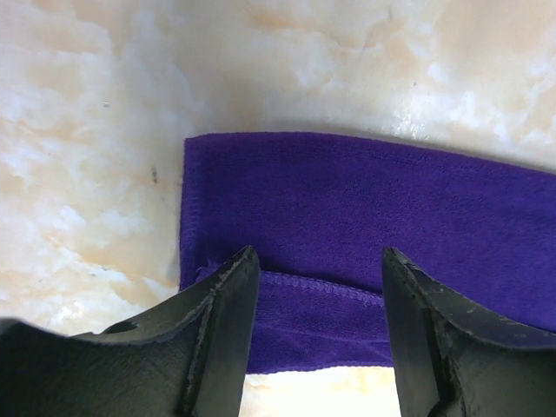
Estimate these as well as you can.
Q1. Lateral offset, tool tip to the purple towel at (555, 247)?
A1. 5.5 inches right

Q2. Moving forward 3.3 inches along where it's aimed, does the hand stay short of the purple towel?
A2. no

